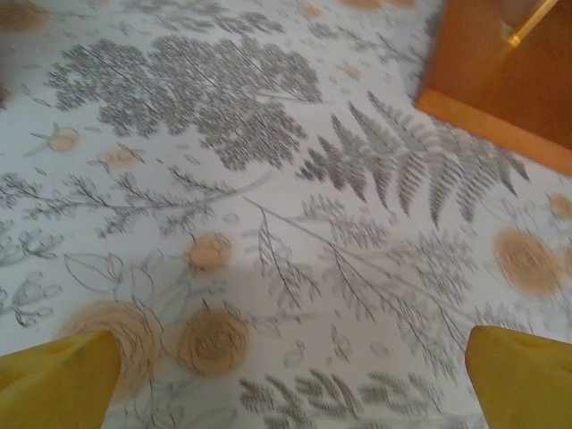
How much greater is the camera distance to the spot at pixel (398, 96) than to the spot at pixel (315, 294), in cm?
roughly 7.5 centimeters
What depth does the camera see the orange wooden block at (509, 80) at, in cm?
roughly 24.4 centimeters
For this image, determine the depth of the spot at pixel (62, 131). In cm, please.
roughly 17.4 centimeters
